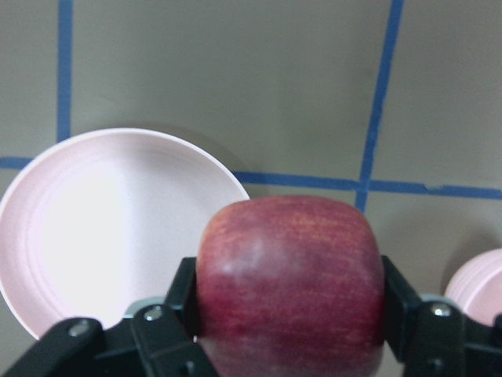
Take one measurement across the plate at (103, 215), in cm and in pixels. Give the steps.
Actual size ≈ 17.9 cm
Edge pixels: (18, 318), (175, 137)
Apparent size = sqrt((175 - 18)^2 + (318 - 137)^2) = 240 px
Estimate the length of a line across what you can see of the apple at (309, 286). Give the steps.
Actual size ≈ 6.8 cm
Edge pixels: (197, 286), (383, 286)
Apparent size = 383 - 197 = 186 px
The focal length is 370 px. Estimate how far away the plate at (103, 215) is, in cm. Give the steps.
Distance from the camera = focal length * actual size / apparent size = 370 * 17.9 / 240 = 27.6 cm
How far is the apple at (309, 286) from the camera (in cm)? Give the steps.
Distance from the camera = focal length * actual size / apparent size = 370 * 6.8 / 186 = 13.5 cm
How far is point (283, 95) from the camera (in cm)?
28.9
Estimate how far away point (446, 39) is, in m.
0.29
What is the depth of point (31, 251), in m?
0.28
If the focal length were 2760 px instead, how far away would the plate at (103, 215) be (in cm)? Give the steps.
Distance from the camera = focal length * actual size / apparent size = 2760 * 17.9 / 240 = 205.8 cm
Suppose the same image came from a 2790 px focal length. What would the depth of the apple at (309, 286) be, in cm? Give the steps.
Distance from the camera = focal length * actual size / apparent size = 2790 * 6.8 / 186 = 102.0 cm
